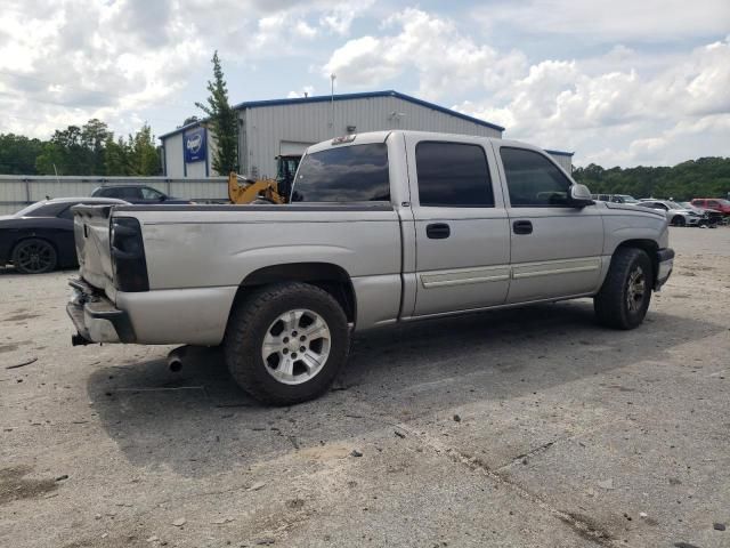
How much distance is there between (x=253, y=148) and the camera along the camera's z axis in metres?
26.0

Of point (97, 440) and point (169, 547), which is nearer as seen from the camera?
point (169, 547)

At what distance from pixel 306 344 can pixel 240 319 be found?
1.64 ft

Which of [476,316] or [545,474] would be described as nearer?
[545,474]

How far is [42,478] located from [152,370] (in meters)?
1.79

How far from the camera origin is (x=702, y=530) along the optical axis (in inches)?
96.3

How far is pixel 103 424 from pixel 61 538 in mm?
1271

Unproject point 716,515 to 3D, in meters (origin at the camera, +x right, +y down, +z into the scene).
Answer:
(1.60, 1.10, 2.55)

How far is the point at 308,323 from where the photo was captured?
12.8ft

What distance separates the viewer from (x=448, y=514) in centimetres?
256

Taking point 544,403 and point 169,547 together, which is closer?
point 169,547

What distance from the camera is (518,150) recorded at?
5.17 meters

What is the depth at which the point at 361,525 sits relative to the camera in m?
2.48

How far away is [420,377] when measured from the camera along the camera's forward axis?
175 inches

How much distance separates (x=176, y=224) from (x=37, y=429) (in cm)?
159

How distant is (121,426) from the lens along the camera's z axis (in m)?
3.57

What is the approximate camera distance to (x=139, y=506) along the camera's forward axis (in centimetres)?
265

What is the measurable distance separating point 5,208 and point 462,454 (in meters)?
22.4

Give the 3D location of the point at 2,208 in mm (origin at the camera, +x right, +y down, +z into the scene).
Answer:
(-13211, -2393, 20438)

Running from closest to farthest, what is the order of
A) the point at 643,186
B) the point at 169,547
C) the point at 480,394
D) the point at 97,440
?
the point at 169,547
the point at 97,440
the point at 480,394
the point at 643,186

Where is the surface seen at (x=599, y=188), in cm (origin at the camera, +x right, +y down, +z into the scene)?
(2717, -985, 6494)

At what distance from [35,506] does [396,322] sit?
8.50 ft

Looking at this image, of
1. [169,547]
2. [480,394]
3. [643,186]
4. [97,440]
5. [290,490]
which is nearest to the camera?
[169,547]
